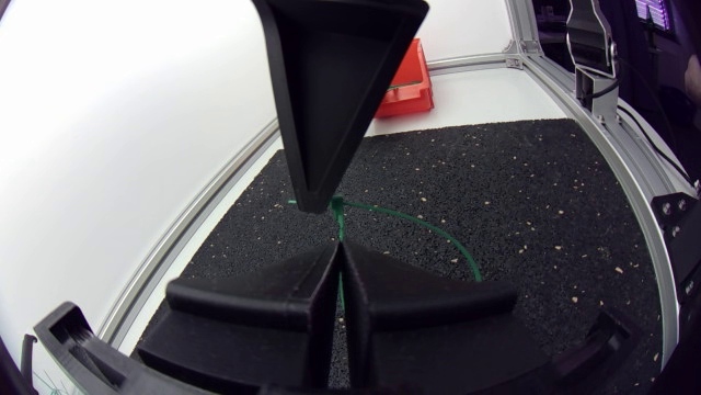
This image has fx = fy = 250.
Query: The point at (297, 108) — depth in millimeters? A rough figure will do. Tell me briefly.
Result: The point at (297, 108) sits 84mm from the camera.
Query: The point at (173, 159) — depth in millimeters? A rough figure will do. Tell me briefly.
Result: The point at (173, 159) sits 436mm from the camera.
Query: The point at (420, 139) — depth in millimeters? A rough figure will do. Tell me briefly.
Result: The point at (420, 139) sits 367mm from the camera.
